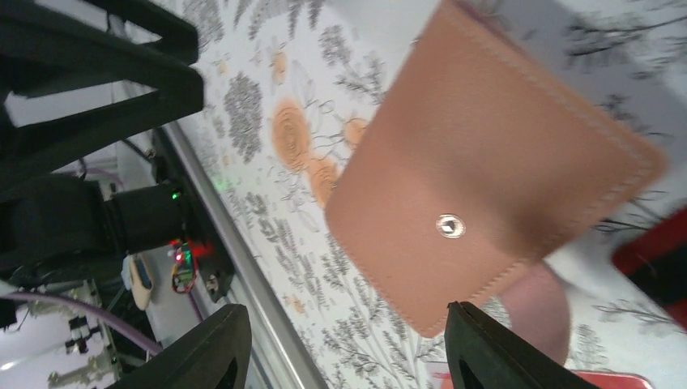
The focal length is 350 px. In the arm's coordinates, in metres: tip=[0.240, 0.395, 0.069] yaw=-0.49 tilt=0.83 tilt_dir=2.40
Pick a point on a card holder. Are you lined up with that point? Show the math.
Card holder: at (494, 164)
Spot straight below the gripper: (444, 269)
Offset right in the image ≈ 0.016 m
Offset up in the image ≈ 0.040 m
Image right, in the arm's axes = (cos(yaw), sin(yaw)) = (cos(-0.49), sin(-0.49)) = (0.882, -0.471)
Image up, in the arm's axes = (-sin(yaw), cos(yaw)) = (0.471, 0.882)
Move = offset right * image right + offset up * image up = 0.016 * (0.882, -0.471) + 0.040 * (0.471, 0.882) = (0.033, 0.028) m
Goal = tip + move = (0.240, 0.395) + (0.033, 0.028) = (0.273, 0.423) m
Length of the move = sqrt(0.033^2 + 0.028^2) = 0.043 m
Lined up (within 0.02 m)? 0.043 >= 0.02, so no
